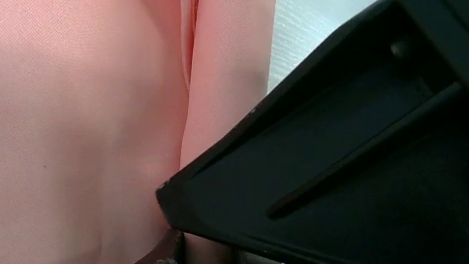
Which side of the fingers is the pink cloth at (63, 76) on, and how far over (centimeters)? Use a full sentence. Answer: The lateral offset of the pink cloth at (63, 76) from the gripper fingertips is 4.3 centimeters to the left.
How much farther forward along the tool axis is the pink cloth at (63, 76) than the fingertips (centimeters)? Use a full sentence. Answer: Along the gripper's pointing direction, the pink cloth at (63, 76) lies ahead of the fingertips by 1.7 centimeters.
